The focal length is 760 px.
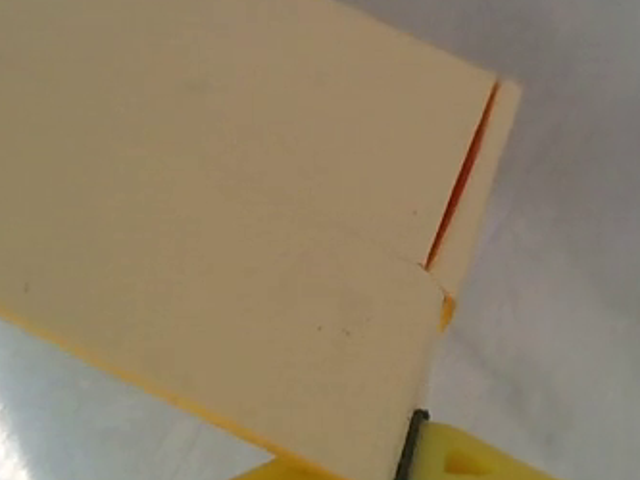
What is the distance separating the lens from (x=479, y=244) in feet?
0.719

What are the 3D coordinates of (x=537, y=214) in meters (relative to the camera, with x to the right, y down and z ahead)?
(0.064, -0.008, 0.218)

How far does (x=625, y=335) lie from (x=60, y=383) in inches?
6.57

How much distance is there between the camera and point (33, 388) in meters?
0.236

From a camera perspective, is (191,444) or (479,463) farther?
(191,444)

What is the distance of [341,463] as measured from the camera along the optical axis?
0.073 metres

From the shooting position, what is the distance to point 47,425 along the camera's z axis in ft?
0.770

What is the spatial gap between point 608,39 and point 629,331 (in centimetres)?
8.7

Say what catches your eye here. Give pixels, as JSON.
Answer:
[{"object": "paper box", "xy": [123, 148]}]

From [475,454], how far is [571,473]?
147 mm

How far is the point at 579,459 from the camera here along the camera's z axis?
0.693 ft

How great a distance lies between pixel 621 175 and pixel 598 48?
0.039 metres

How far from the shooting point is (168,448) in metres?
0.229

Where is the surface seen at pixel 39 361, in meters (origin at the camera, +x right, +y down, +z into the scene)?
(-0.084, 0.036, 0.237)

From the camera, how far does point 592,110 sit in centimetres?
21.7

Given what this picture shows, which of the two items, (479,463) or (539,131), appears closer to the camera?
(479,463)

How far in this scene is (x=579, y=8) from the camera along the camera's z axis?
22.0 centimetres
